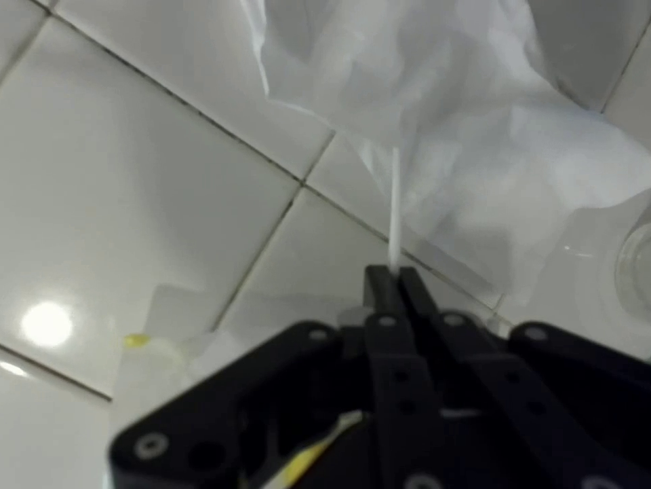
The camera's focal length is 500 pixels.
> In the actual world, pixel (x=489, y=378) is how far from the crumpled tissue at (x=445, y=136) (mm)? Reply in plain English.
Around 136mm.
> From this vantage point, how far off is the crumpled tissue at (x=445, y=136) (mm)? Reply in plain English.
Close to 213mm.
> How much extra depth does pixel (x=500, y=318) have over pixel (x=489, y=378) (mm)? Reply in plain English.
Roughly 143mm.
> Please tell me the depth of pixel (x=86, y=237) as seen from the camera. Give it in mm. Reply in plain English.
The camera is 179mm from pixel (x=86, y=237).
